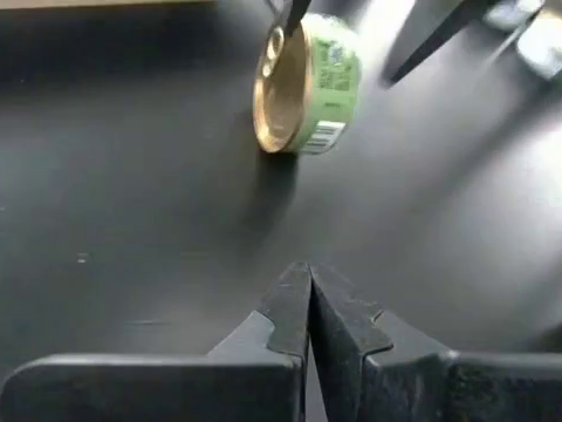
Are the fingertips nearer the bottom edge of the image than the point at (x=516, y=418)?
no
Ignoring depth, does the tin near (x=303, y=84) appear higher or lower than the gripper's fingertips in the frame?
higher
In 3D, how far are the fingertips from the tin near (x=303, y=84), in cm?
13.3
